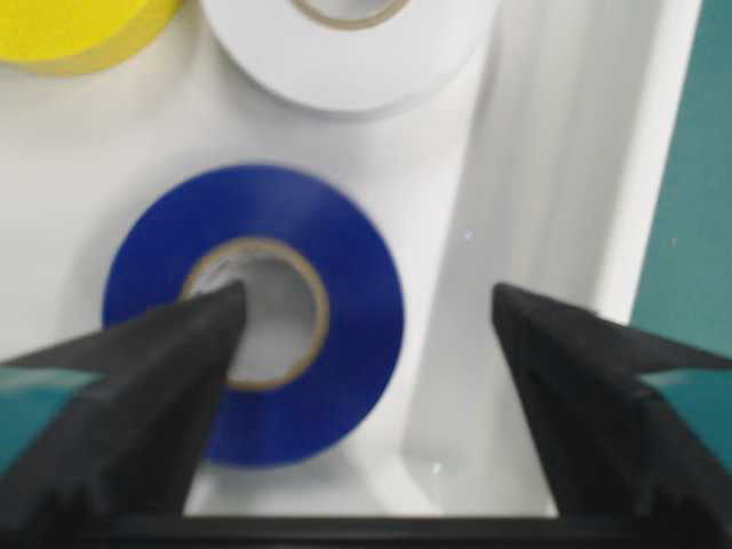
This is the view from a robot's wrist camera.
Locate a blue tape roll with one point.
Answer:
(344, 344)
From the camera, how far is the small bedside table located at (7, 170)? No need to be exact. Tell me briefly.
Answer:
I can't answer that: there isn't a small bedside table in the photo.
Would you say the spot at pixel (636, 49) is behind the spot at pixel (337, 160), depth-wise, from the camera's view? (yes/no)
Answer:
No.
